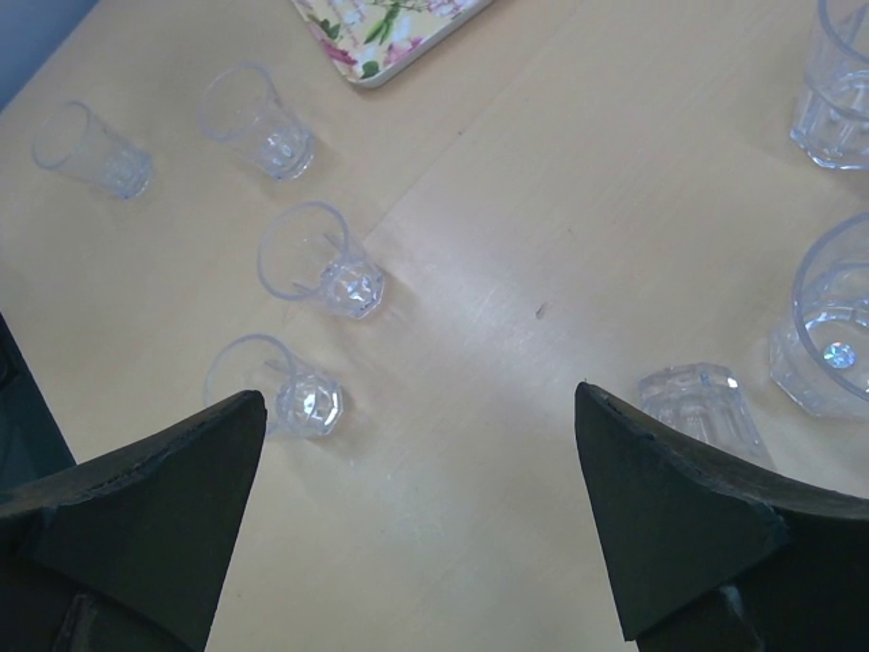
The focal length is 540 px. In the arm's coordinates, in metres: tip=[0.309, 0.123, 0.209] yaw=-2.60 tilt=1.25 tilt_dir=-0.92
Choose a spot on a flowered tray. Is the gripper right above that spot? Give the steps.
Flowered tray: pixel (372, 37)
Going straight down, the gripper lands at: (528, 467)
Error right in the picture ≈ -0.103 m
Error up in the picture ≈ 0.351 m
Picture right, in the arm's axes = (cos(yaw), sin(yaw)) = (cos(-2.60), sin(-2.60)) = (-0.857, -0.516)
Picture up, in the arm's axes = (-sin(yaw), cos(yaw)) = (0.516, -0.857)
Move = error right * picture right + error up * picture up = -0.103 * (-0.857, -0.516) + 0.351 * (0.516, -0.857) = (0.269, -0.248) m
New position = tip + move = (0.309, 0.123) + (0.269, -0.248) = (0.578, -0.125) m
Length of the move = sqrt(0.269^2 + (-0.248)^2) = 0.366 m
Lined up (within 0.02 m)? 0.366 >= 0.02, so no
